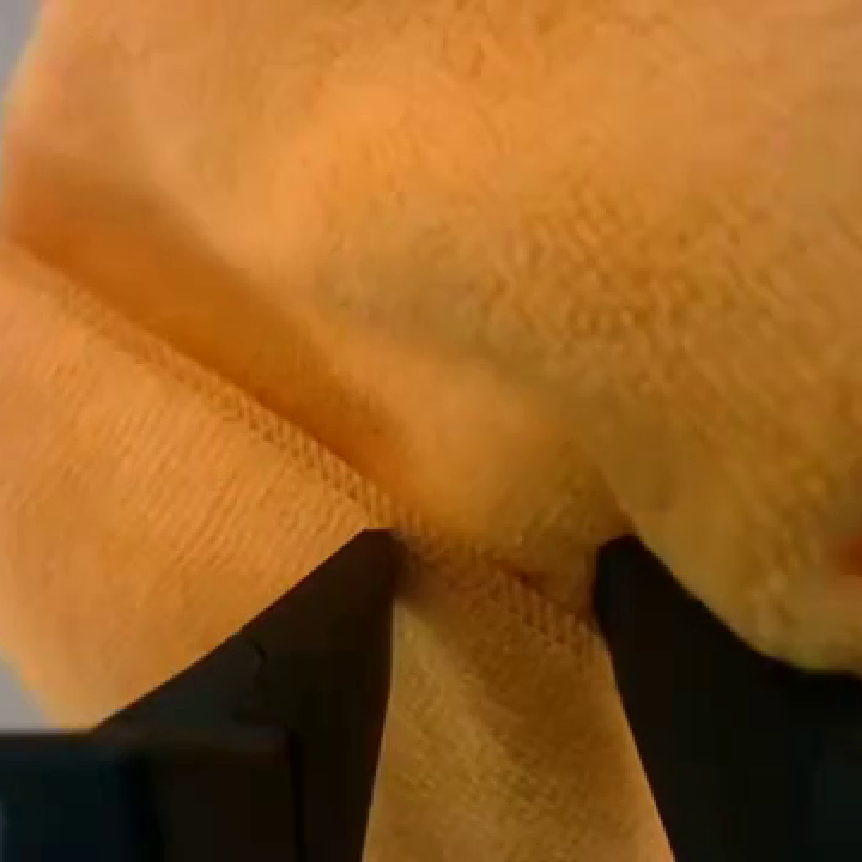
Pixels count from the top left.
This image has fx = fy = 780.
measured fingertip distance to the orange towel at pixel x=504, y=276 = 0.042 m
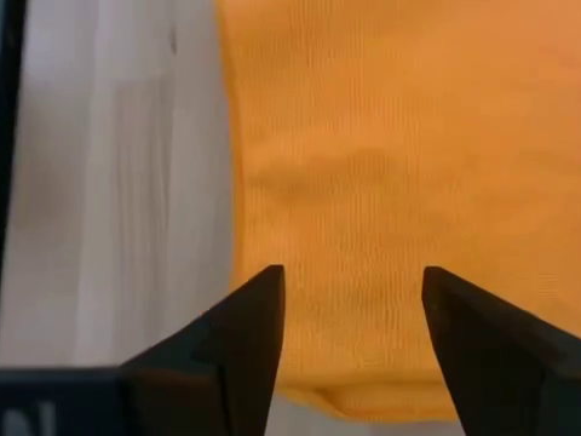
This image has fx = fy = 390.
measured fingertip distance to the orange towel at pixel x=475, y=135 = 0.092 m
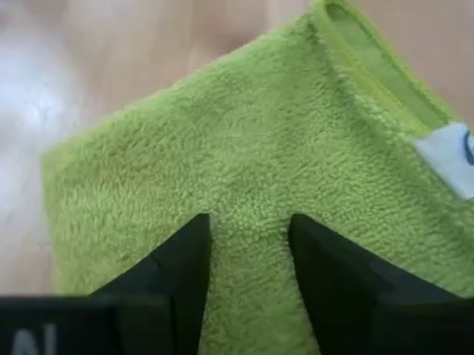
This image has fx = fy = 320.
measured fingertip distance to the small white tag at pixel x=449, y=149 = 0.071 m
